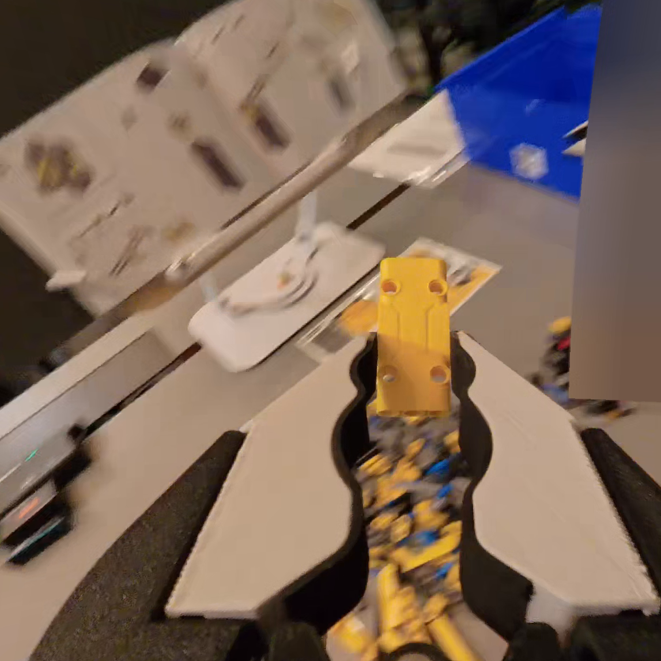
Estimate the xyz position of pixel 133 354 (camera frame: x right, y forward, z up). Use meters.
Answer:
(-0.239, 0.651, -0.038)

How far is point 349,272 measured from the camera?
0.579m

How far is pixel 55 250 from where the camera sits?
0.413m

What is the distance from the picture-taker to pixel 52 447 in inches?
21.27

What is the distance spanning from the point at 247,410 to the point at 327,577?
432mm

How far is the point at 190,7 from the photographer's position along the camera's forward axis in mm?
435

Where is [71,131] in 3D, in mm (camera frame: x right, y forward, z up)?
(-182, 408, 142)

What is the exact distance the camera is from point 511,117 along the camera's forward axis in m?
0.514

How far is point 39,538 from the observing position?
0.461 meters

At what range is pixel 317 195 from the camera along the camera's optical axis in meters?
0.766

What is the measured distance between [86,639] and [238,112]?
44.8 centimetres

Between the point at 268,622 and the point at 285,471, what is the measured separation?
2.8cm

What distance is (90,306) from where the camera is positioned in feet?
1.383

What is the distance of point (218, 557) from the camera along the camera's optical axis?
2.77 inches

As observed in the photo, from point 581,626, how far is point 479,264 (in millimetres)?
476

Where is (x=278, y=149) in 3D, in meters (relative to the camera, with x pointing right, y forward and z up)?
(-0.040, 0.459, 0.159)
